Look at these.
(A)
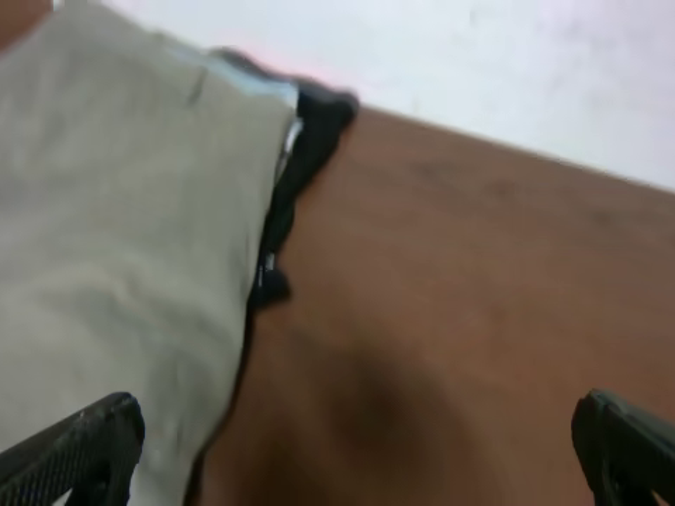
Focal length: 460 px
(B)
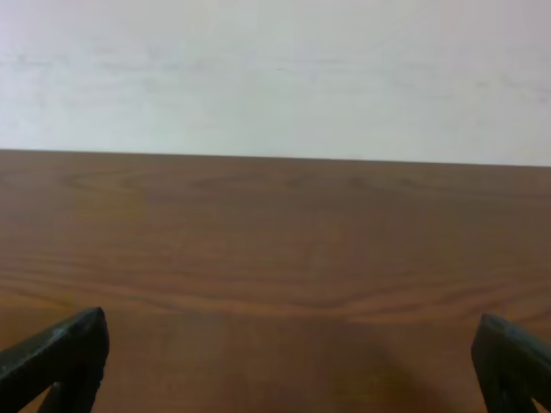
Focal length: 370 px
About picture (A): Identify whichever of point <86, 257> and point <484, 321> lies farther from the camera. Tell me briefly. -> My answer is point <484, 321>.
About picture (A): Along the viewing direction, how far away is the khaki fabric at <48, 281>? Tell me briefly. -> Approximately 30.2 cm.
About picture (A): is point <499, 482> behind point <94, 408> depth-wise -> yes
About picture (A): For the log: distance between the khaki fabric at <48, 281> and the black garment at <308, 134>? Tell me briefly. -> Looks like 26.9 cm.
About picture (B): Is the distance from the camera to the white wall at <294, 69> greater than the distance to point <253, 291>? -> yes
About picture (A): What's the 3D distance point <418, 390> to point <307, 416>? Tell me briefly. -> Roughly 8.1 cm.
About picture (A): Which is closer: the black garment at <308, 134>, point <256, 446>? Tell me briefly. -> Point <256, 446> is closer to the camera.
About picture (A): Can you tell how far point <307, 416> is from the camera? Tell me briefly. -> I'd say 30.0 cm.
